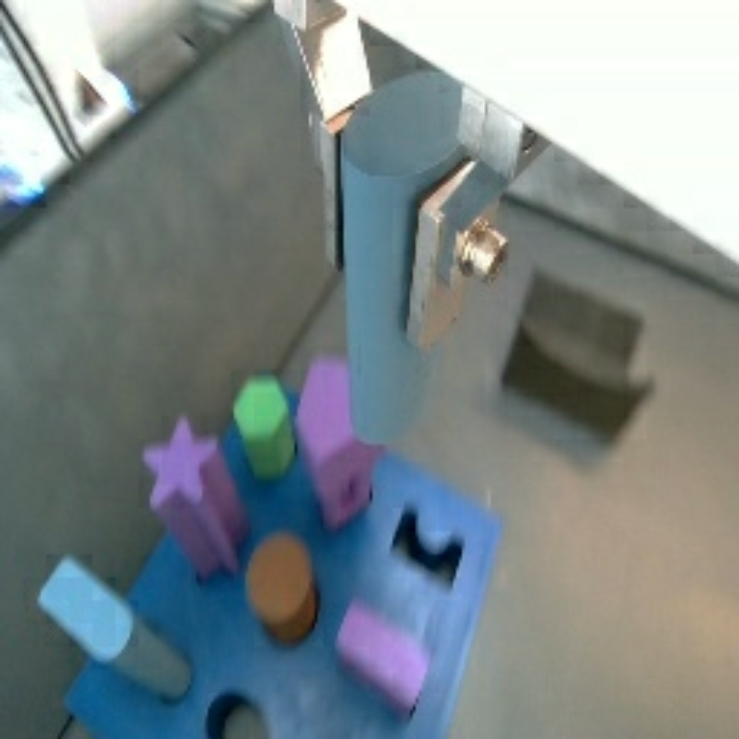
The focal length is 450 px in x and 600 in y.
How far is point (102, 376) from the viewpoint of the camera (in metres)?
0.36

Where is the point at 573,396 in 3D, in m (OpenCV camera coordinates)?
(0.205, 0.017, 0.434)

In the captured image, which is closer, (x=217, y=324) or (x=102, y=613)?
(x=102, y=613)

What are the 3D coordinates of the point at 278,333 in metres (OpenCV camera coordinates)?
(-0.086, -0.031, 0.475)

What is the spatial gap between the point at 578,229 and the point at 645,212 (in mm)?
75

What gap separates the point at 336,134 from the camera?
0.413 ft

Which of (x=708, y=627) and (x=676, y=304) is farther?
(x=676, y=304)

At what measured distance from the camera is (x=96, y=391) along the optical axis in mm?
356

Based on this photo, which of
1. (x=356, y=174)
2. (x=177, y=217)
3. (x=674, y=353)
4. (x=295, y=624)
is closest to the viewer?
(x=356, y=174)

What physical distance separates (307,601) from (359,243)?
0.693ft

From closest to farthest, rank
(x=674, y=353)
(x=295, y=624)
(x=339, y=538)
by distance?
(x=295, y=624) < (x=339, y=538) < (x=674, y=353)

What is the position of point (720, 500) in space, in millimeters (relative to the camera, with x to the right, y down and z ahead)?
(334, 89, 416)

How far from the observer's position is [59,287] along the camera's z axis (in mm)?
342

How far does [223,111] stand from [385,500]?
1.067 ft

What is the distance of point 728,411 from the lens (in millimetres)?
461

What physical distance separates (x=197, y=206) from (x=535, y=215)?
0.42 m

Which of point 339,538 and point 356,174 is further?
point 339,538

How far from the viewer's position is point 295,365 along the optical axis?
0.48 metres

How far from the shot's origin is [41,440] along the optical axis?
0.33 m

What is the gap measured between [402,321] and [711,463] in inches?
17.38

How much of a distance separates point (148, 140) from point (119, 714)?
34.0cm

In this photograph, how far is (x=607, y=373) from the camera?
0.47 m

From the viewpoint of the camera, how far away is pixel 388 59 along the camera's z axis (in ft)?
2.04
